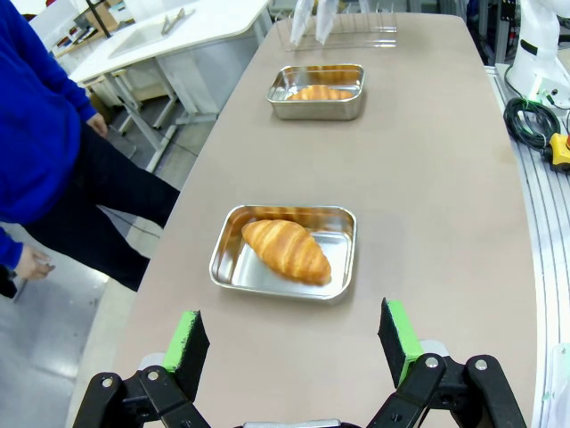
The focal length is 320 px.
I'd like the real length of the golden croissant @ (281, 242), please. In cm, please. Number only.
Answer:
12.6
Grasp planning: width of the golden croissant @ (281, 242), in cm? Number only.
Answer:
6.9
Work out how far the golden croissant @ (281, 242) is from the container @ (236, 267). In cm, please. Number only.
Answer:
9.0
